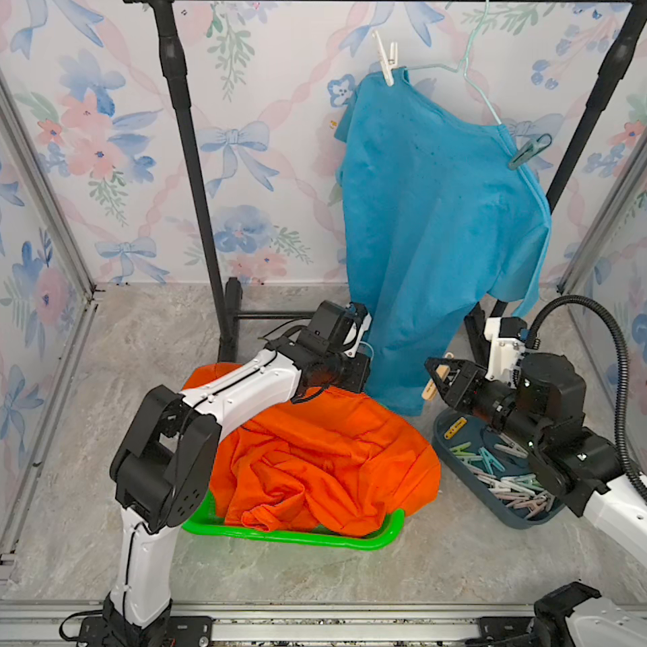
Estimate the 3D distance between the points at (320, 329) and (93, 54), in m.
0.619
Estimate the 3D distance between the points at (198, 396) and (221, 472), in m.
0.363
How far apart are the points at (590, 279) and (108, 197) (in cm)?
112.5
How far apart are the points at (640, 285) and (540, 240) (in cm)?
56.3
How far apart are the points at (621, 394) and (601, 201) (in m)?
0.736
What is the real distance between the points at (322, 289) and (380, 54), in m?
0.587
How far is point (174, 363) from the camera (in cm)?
109.4
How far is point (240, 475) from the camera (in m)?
0.841
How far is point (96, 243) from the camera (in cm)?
118.4
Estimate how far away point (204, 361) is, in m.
1.095
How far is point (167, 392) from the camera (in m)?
0.551
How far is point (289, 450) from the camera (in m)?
0.923
